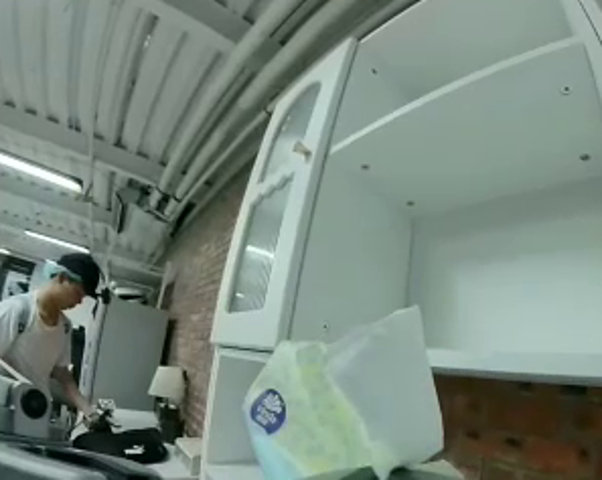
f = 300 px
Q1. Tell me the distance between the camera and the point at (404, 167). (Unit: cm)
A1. 49.0

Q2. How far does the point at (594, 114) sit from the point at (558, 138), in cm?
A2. 6.2

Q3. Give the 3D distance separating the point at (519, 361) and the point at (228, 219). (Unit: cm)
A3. 209.3

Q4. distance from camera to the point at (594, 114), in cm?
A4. 26.4

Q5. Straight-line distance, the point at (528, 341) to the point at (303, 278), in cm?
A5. 34.6

